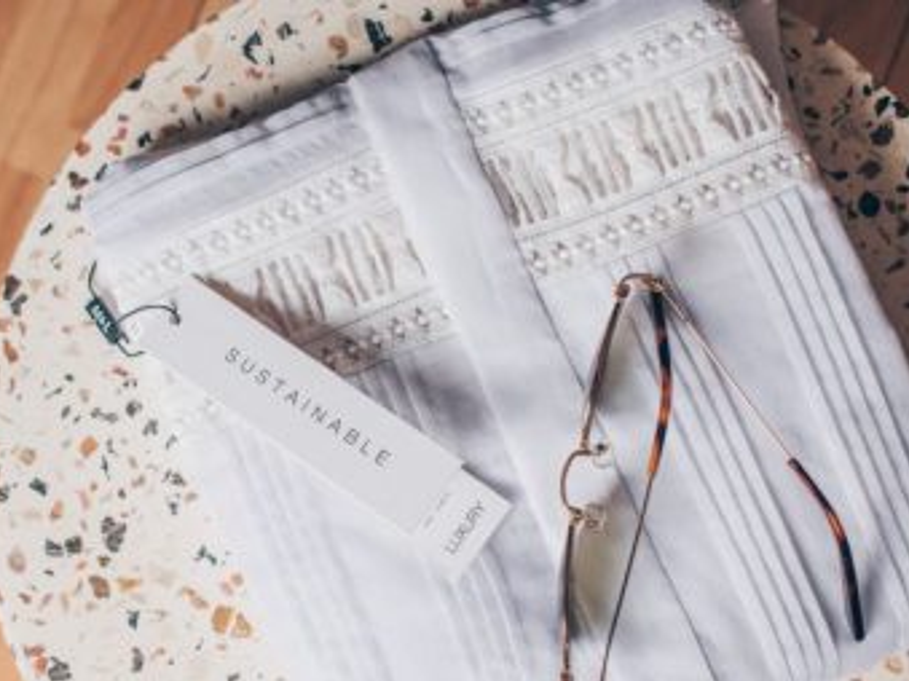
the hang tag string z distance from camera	61 centimetres.
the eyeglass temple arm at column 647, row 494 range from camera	58 centimetres.
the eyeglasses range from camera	58 centimetres.
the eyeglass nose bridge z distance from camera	58 centimetres.
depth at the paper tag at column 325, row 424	58 centimetres.
